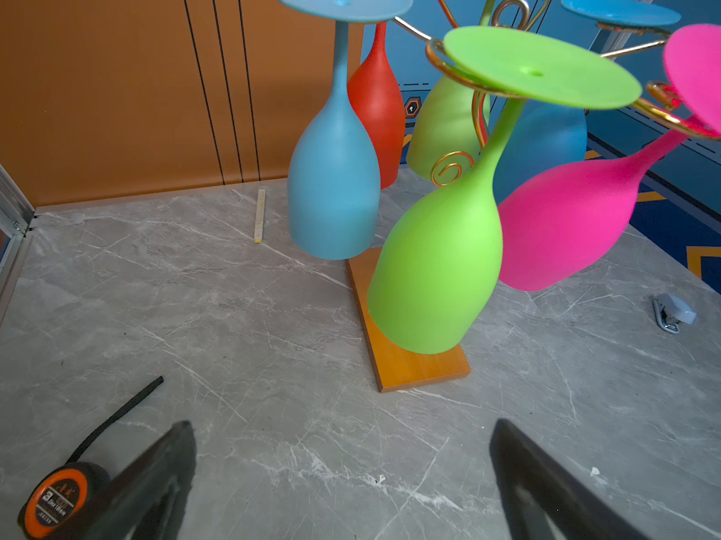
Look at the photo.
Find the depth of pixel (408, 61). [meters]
0.586 m.
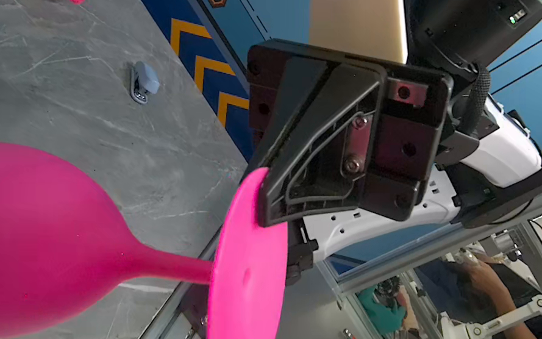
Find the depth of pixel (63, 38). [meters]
0.541 m.
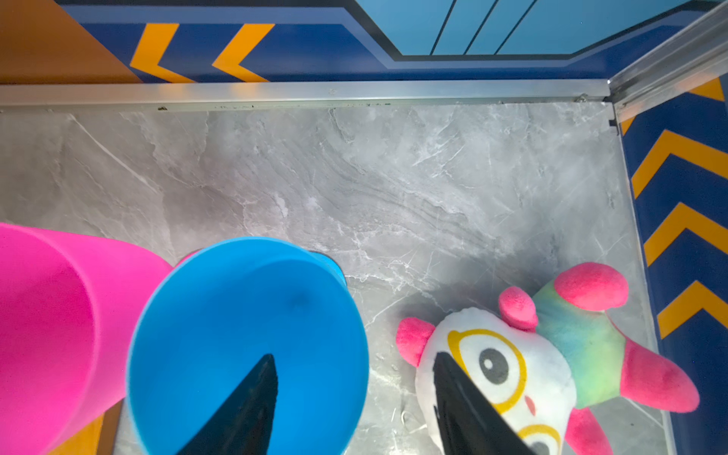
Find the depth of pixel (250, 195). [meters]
0.260 m.
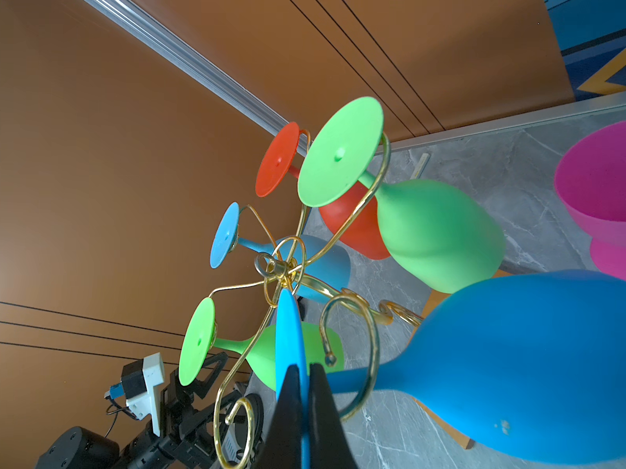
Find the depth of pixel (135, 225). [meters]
0.627 m.
